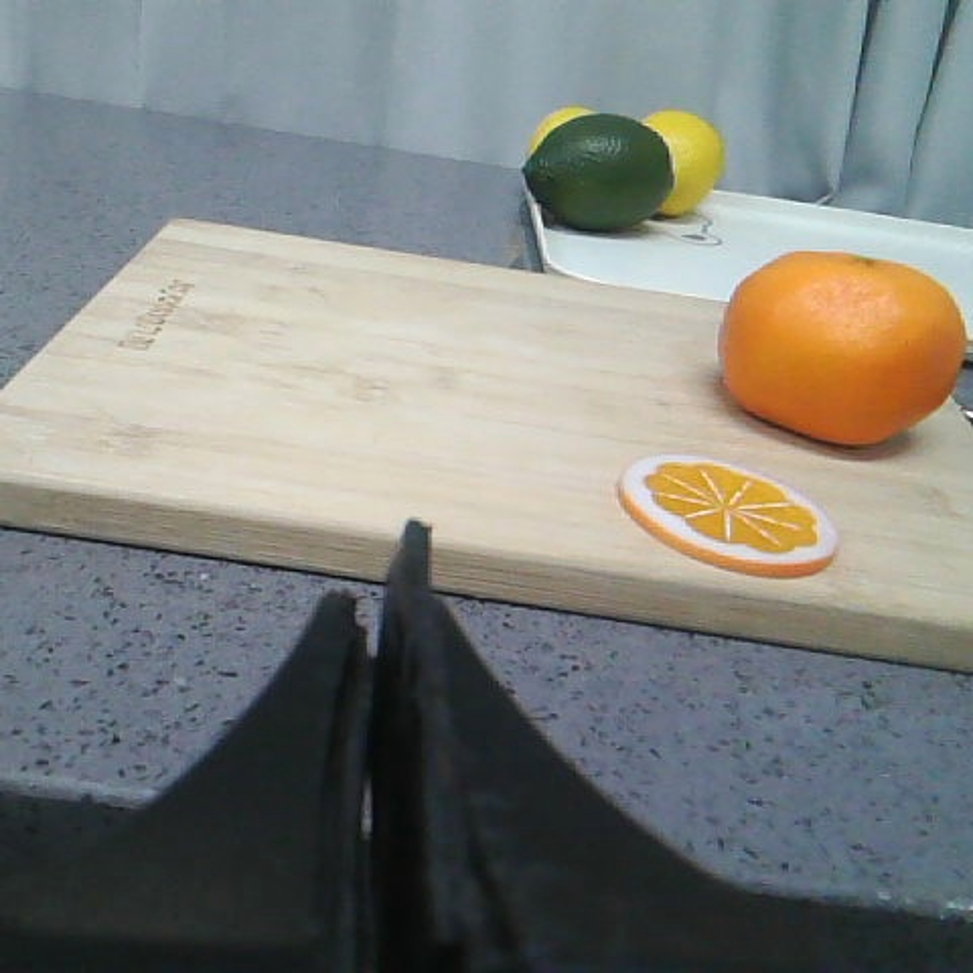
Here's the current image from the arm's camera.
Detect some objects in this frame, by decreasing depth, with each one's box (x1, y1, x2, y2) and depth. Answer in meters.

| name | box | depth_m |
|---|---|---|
| yellow lemon | [643, 109, 726, 217] | 0.630 |
| green avocado | [523, 114, 673, 231] | 0.566 |
| orange fruit | [720, 251, 967, 446] | 0.311 |
| orange slice | [618, 454, 837, 578] | 0.271 |

